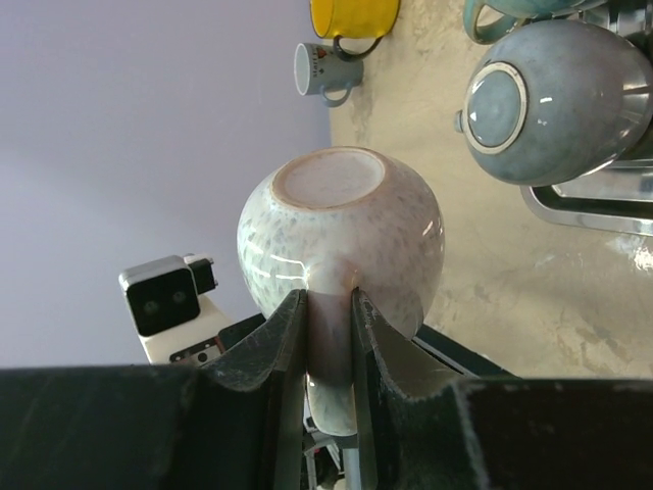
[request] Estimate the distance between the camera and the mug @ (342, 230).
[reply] I'd say 14.6 centimeters.
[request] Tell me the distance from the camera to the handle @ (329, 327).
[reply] 12.5 centimeters or so.
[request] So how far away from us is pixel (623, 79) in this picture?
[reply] Approximately 20.9 centimeters.
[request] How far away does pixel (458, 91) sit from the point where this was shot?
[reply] It's roughly 39.6 centimeters from the lens.
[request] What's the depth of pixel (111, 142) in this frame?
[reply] 65.9 centimeters, roughly.
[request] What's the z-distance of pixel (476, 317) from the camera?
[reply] Somewhere near 42.2 centimeters.
